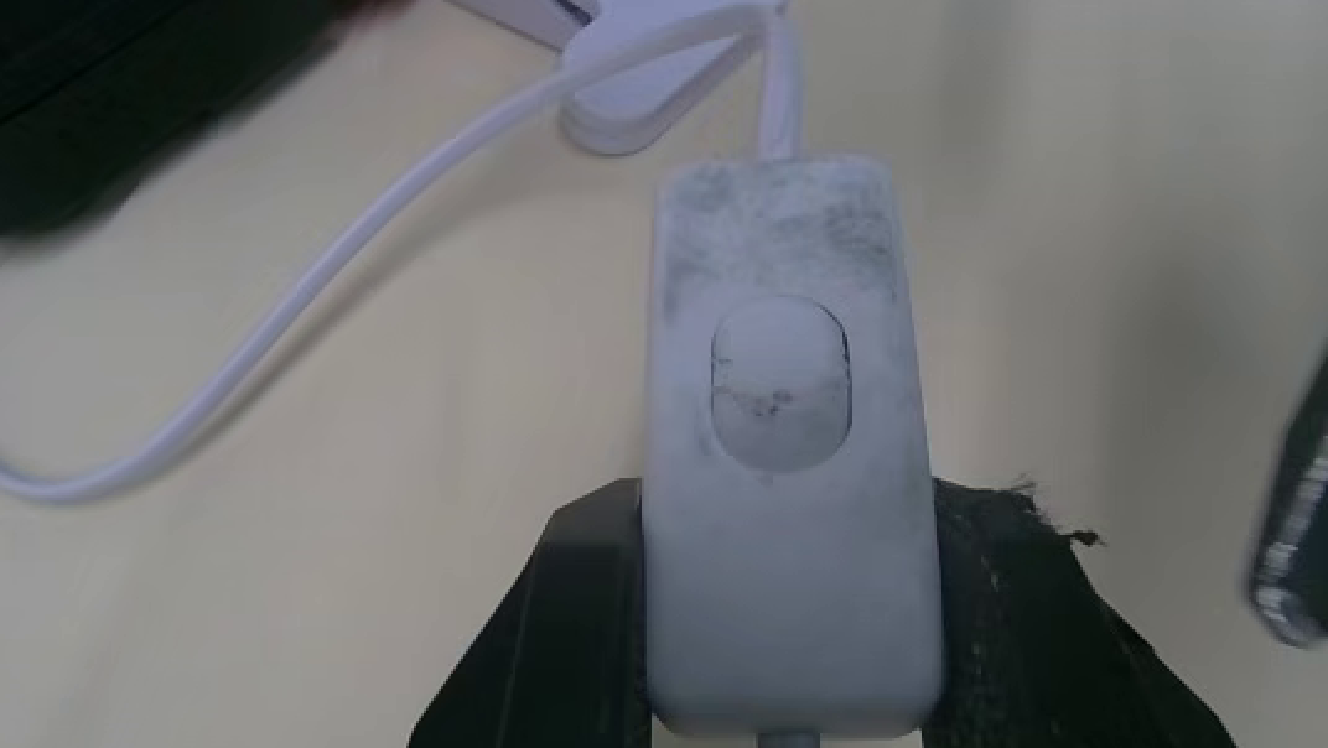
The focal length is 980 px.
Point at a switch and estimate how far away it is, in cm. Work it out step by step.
Pixel: (786, 454)
Edge pixels: (712, 383), (851, 383)
Apparent size = 851 - 712 = 139 px
True size ≈ 1.2 cm
Distance = focal length · true size / apparent size = 980 · 1.2 / 139 = 8.5 cm
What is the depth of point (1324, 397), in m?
0.072
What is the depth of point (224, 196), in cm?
23.8
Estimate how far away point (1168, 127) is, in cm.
22.4
